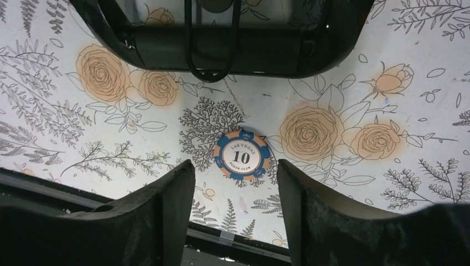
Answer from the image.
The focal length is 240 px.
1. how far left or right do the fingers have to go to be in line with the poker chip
Right by 4mm.
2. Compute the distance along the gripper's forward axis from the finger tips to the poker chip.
18mm.
